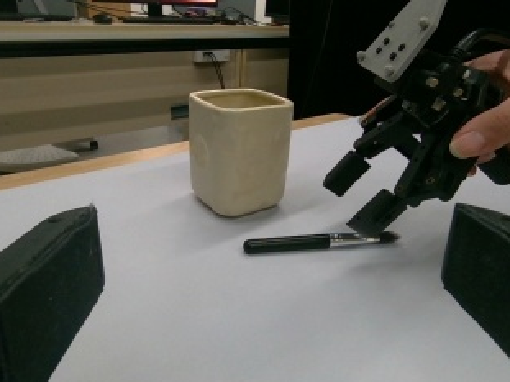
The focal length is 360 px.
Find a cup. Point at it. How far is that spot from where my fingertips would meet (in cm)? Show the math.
Where the fingertips would meet: pixel (265, 219), depth ≈ 11.4 cm
Cup: pixel (240, 118), depth ≈ 29.8 cm
Ahead = object depth − fingertip depth = 29.8 − 11.4 = 18.4 cm
Right of the fingertips ≈ -0.5 cm
Down from the fingertips ≈ -7.2 cm
Total distance = √(ahead² + right² + down²) = √(18.4² + (-0.5)² + (-7.2)²) = 19.8 cm
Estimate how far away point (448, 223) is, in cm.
35.2
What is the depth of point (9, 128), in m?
1.297
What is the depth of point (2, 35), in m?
1.122
